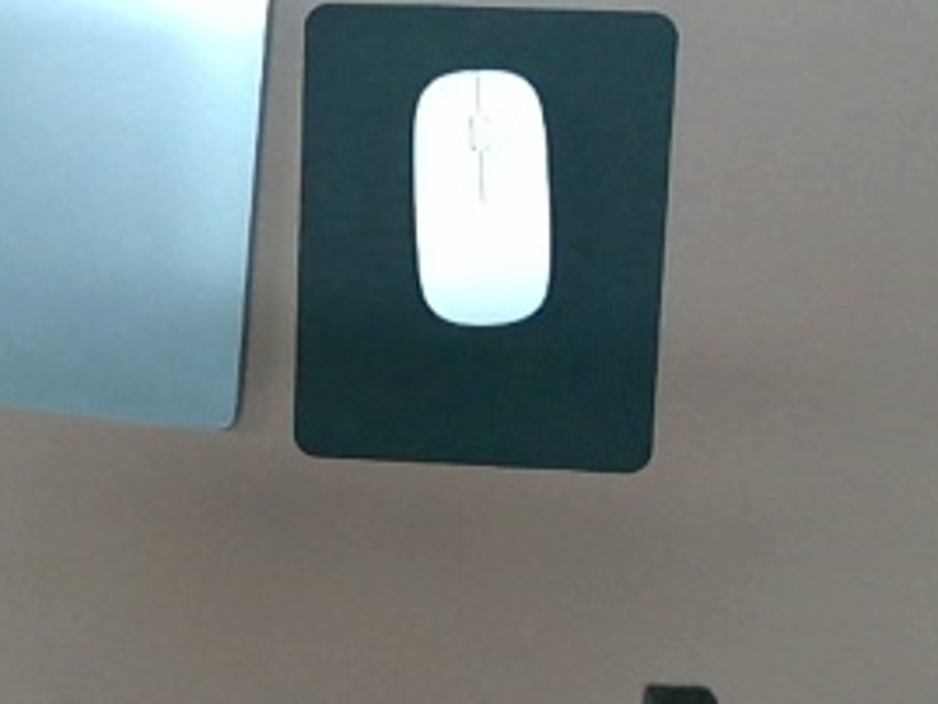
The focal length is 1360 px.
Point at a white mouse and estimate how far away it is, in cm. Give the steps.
Position in the image: (477, 120)
Opposite edges: (477, 71), (486, 323)
Size in pixels = √((486 − 477)² + (323 − 71)²) = 252 px
Actual size ≈ 11.3 cm
Distance = focal length × actual size / size in pixels = 1360 × 11.3 / 252 = 61.0 cm
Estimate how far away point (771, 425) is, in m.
0.609
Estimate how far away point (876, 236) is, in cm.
59.5
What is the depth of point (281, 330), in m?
0.620
